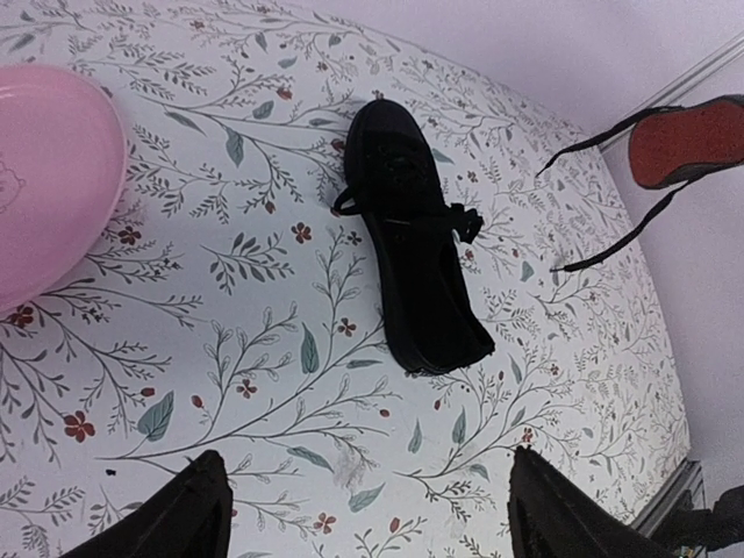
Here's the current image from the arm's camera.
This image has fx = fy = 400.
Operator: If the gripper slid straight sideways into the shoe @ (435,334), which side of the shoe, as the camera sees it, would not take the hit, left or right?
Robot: right
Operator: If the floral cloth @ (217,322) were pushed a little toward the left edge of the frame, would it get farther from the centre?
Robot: yes
